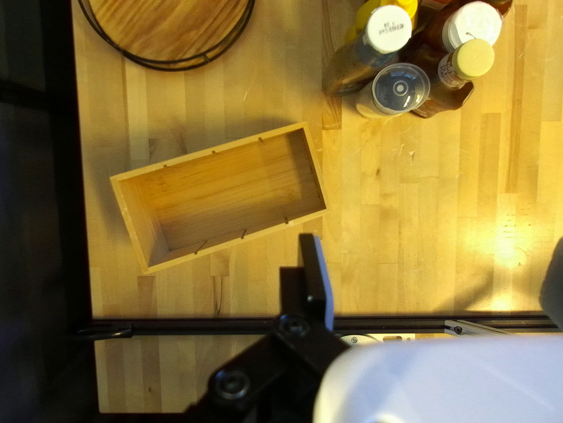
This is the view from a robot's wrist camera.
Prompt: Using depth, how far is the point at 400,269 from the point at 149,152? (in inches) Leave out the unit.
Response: 16.2

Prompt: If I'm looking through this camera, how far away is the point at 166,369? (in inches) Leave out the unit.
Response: 25.1

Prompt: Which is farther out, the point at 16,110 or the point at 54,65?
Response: point at 54,65

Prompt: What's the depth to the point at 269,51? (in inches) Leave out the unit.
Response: 23.1

